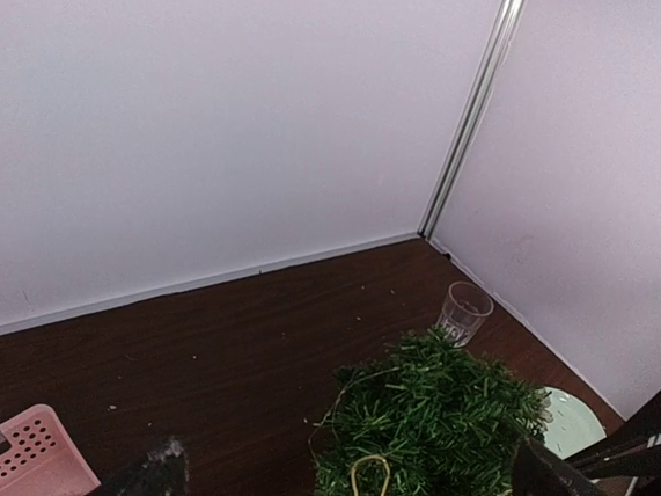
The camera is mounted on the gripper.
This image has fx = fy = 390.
Seen from the camera, point (431, 278) lies at a depth of 31.6 inches.
Between point (406, 31) and point (19, 270), the more distant from the lens is point (406, 31).
Between point (394, 360) and point (631, 261), the more distant from the lens is point (631, 261).
The distance from the camera to point (515, 271) is 31.4 inches.
The distance between the camera and point (329, 486) comes out to 9.4 inches.
